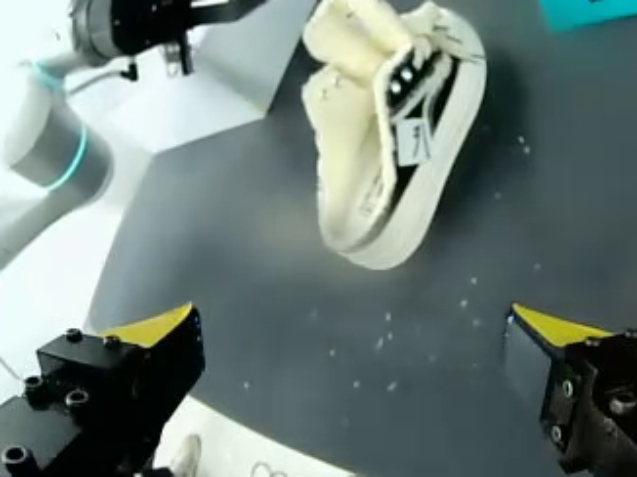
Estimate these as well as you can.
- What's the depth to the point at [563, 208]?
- approx. 248 millimeters
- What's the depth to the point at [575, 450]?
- approx. 68 millimeters
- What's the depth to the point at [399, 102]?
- approx. 290 millimeters
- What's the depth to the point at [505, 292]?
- approx. 256 millimeters
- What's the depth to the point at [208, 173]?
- approx. 605 millimeters
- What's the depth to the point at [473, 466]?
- approx. 223 millimeters
